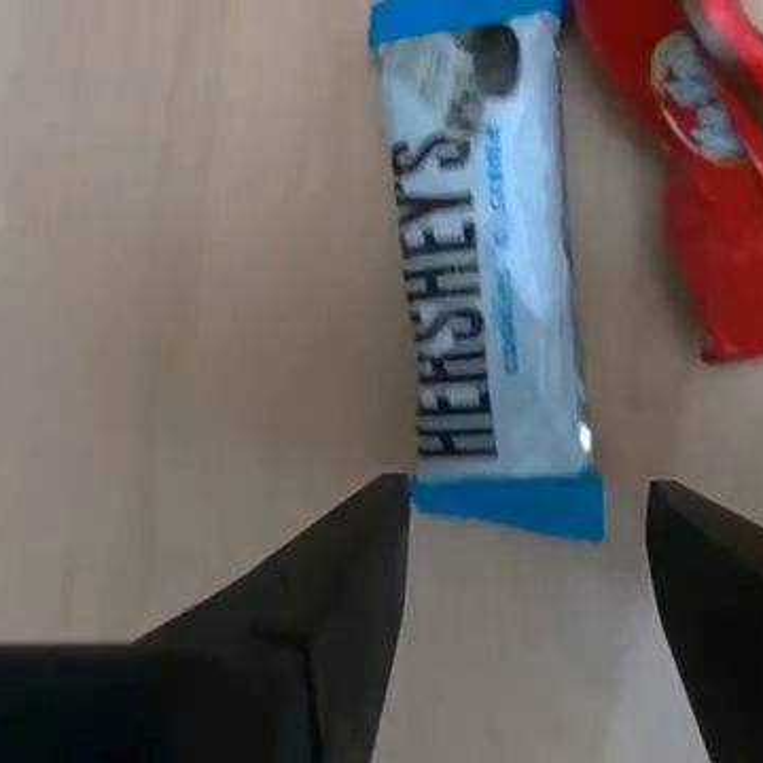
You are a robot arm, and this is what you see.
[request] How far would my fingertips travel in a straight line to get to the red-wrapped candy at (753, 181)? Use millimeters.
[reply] 57
